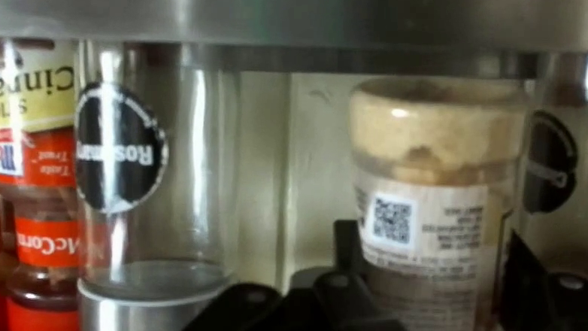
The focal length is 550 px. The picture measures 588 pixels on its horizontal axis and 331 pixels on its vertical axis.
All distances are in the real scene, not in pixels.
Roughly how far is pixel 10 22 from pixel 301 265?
0.418 ft

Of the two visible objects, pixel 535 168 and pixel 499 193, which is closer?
pixel 499 193

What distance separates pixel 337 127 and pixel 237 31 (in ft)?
0.297

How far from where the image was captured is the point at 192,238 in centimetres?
14.6

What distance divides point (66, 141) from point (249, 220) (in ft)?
0.235

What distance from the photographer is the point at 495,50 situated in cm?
11.2

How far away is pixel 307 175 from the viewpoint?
0.204 m

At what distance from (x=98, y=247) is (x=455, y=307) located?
0.296ft

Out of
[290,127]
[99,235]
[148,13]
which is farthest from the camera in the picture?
[290,127]

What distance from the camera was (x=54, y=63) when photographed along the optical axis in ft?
0.518

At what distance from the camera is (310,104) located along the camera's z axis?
0.659 feet

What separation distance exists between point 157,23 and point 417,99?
0.057 metres

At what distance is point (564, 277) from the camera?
123mm

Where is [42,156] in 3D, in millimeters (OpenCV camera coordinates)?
(-72, -2, 161)

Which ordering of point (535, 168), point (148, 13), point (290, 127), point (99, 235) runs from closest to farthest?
1. point (148, 13)
2. point (99, 235)
3. point (535, 168)
4. point (290, 127)

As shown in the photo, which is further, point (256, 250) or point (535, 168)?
point (256, 250)

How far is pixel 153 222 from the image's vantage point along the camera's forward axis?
139 millimetres

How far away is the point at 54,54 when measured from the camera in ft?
0.518

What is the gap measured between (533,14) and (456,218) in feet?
0.148

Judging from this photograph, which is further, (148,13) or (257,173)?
(257,173)

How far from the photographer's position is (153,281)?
0.471ft

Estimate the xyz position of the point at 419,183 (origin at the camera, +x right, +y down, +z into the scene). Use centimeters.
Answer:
(2.8, 0.4, 12.1)

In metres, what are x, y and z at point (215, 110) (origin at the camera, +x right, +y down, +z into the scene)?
(-0.021, -0.015, 0.149)
